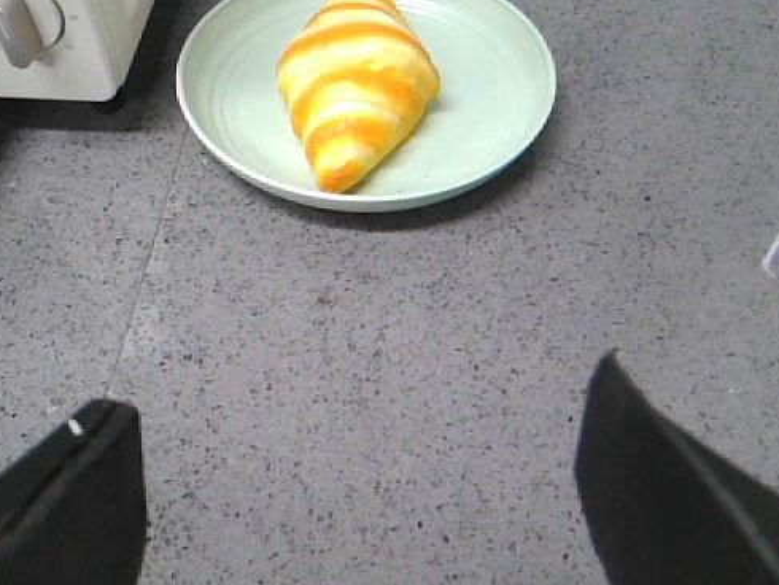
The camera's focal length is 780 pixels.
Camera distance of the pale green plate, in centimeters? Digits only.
44.0
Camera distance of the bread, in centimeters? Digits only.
37.8
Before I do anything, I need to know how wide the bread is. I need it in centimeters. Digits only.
7.5
